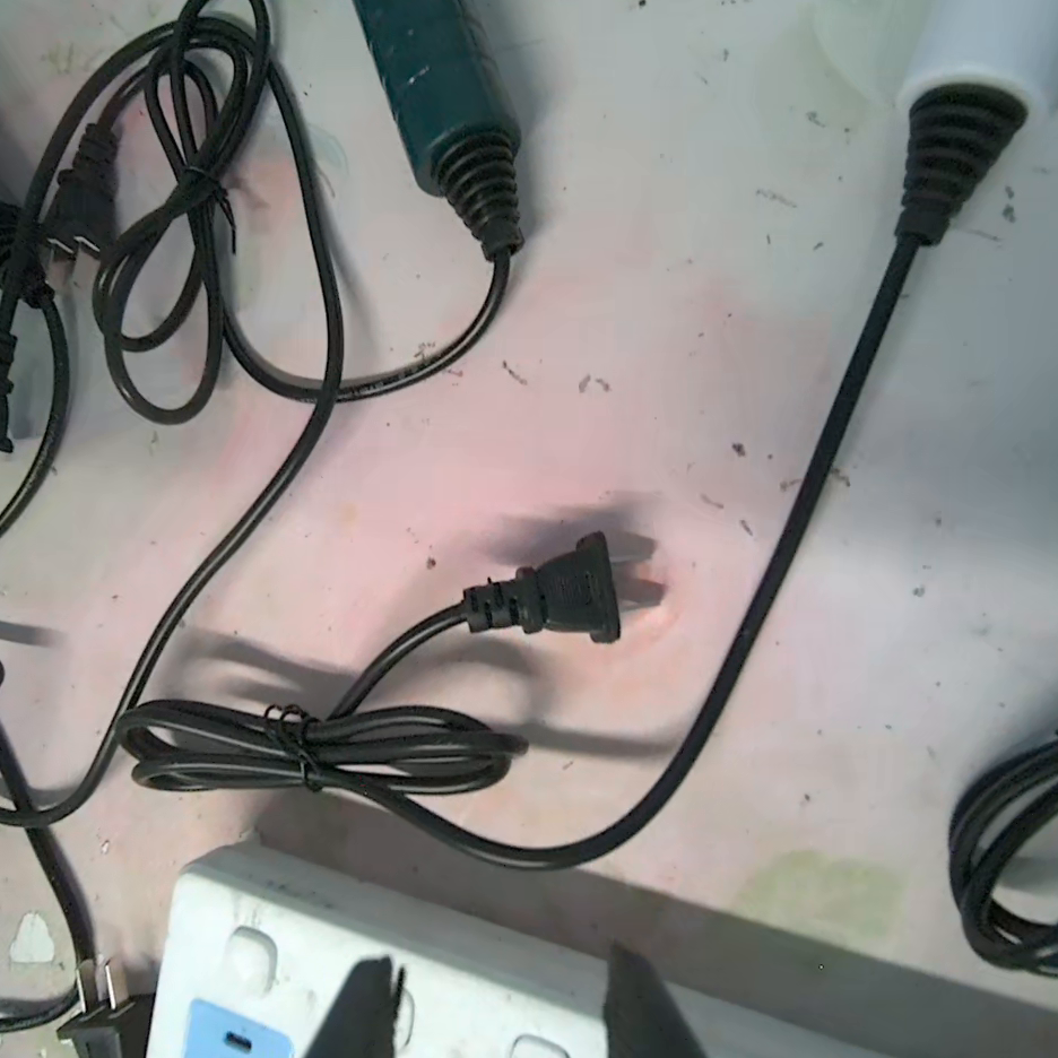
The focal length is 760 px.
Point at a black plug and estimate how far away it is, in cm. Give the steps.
Position in the image: (556, 597)
Endpoints: (466, 610), (615, 585)
Size in the image = sqrt((615 - 466)^2 + (610 - 585)^2) = 151 px
Actual size ≈ 4.0 cm
Distance = focal length * actual size / size in the image = 760 * 4.0 / 151 = 20.1 cm
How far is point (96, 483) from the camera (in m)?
0.282
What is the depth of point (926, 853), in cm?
18.7
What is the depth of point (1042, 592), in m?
0.183
